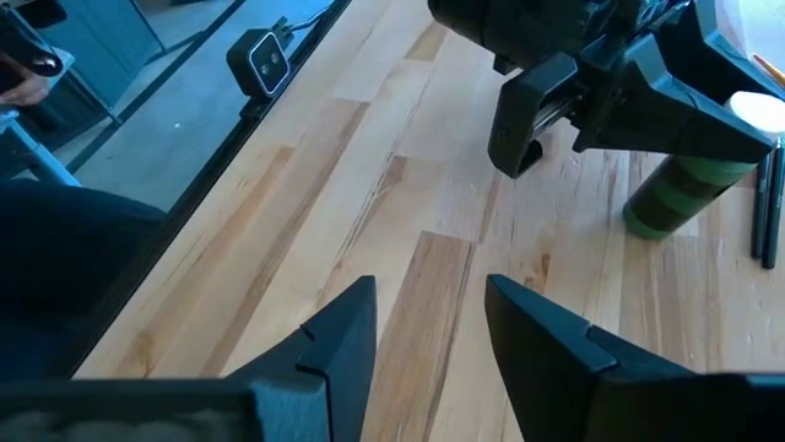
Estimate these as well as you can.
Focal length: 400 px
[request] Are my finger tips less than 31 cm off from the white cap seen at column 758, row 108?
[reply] yes
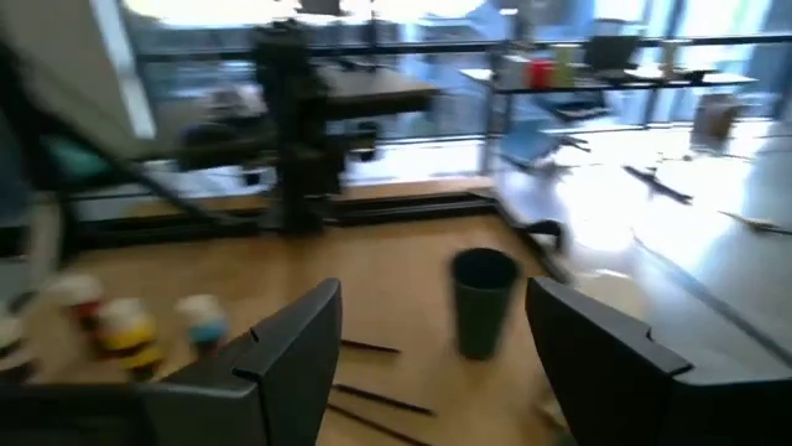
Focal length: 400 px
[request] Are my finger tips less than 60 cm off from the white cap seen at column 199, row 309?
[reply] yes
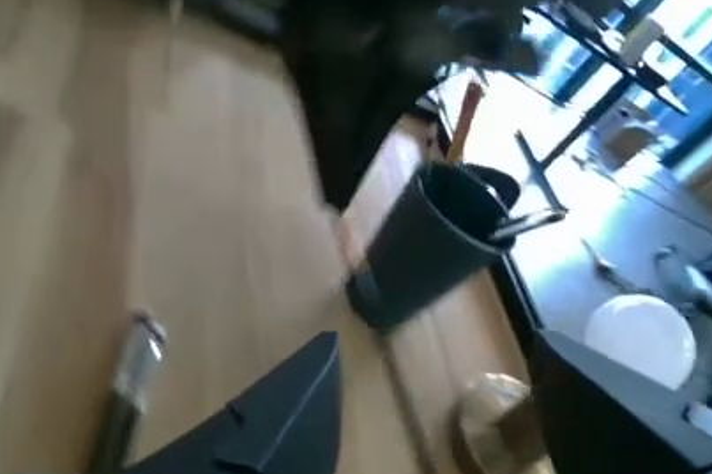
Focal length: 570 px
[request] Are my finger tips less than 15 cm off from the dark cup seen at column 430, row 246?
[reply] no
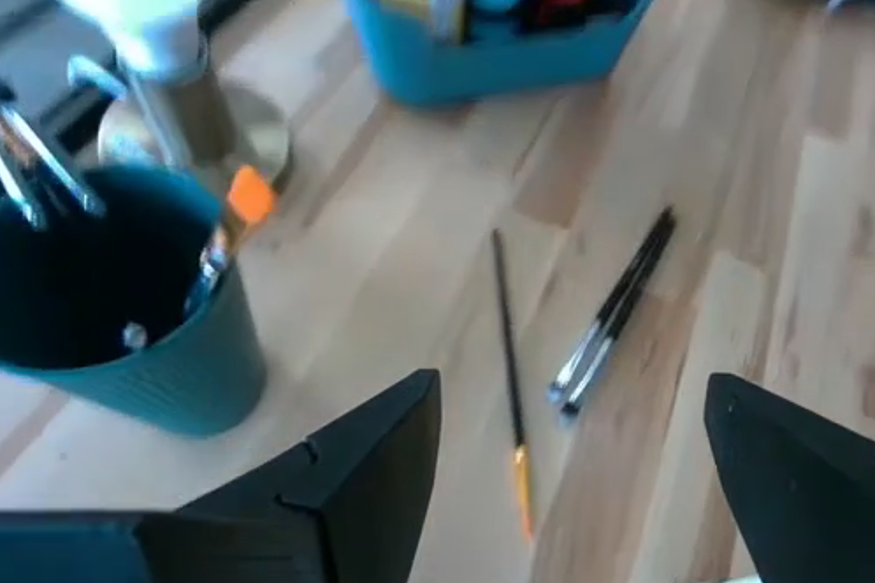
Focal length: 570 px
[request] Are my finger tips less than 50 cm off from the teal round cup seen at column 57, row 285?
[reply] yes
